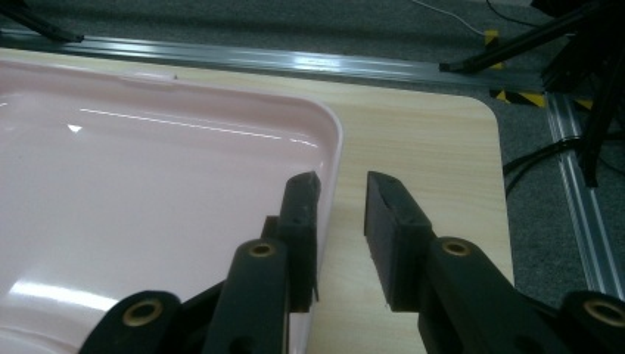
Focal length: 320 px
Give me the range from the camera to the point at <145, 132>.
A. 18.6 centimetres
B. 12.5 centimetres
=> A
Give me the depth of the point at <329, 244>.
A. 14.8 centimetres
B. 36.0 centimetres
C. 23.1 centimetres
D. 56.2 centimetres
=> C
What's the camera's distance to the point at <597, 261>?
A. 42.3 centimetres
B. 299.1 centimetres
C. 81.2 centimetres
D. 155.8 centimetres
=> C
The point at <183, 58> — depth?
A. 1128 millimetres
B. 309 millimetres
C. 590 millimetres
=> A
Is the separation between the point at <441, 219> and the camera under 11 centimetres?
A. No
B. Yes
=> A
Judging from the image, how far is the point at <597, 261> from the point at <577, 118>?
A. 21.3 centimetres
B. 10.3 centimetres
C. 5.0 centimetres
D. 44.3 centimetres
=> D
